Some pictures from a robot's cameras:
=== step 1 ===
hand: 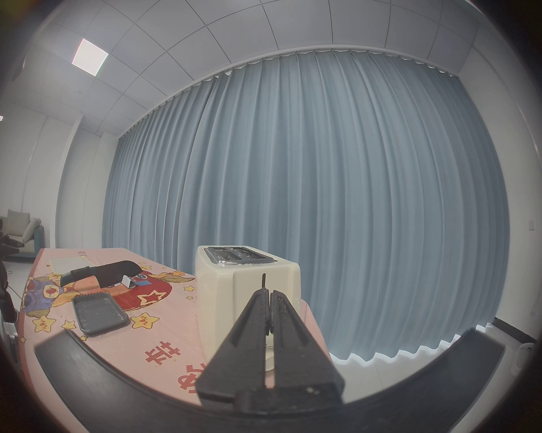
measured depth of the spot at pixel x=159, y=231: 131.8cm
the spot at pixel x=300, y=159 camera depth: 92.0cm
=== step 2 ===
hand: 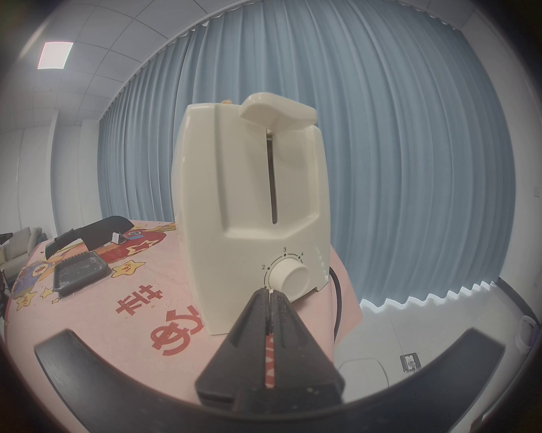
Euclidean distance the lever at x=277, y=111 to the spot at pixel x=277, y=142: 2.8cm
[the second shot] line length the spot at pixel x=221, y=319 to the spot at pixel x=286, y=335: 5.8cm
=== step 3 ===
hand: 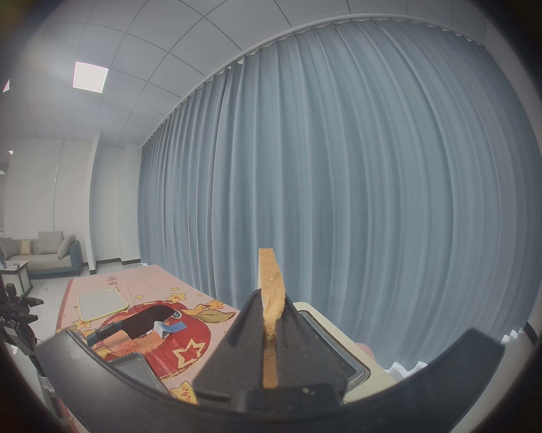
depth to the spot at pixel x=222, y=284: 114.9cm
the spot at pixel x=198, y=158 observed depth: 131.9cm
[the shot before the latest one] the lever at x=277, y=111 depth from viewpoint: 7.0cm
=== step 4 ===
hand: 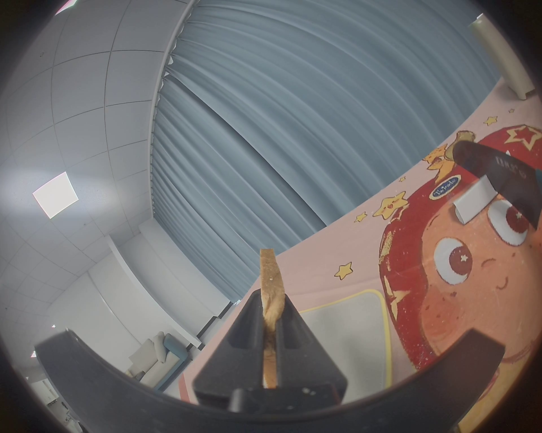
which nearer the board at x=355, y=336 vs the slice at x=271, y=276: the slice
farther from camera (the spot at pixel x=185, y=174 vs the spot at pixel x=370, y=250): the spot at pixel x=185, y=174
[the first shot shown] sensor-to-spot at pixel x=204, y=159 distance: 123.8cm
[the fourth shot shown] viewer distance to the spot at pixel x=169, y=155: 155.1cm
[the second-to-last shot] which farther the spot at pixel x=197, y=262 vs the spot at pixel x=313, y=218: the spot at pixel x=197, y=262
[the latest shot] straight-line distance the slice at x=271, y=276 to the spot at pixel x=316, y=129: 89.2cm
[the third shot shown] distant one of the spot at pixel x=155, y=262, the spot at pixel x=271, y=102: the spot at pixel x=155, y=262
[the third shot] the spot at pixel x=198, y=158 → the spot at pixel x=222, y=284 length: 120.9cm
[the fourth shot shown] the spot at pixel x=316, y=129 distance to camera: 74.6cm
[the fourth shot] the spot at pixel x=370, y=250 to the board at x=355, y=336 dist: 13.9cm
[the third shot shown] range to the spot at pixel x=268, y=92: 96.2cm
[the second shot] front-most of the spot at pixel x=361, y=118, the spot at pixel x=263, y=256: the spot at pixel x=263, y=256
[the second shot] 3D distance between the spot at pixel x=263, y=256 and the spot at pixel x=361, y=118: 95.8cm
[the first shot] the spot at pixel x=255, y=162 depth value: 104.5cm
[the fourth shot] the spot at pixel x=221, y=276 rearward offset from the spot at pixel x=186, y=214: 48.7cm
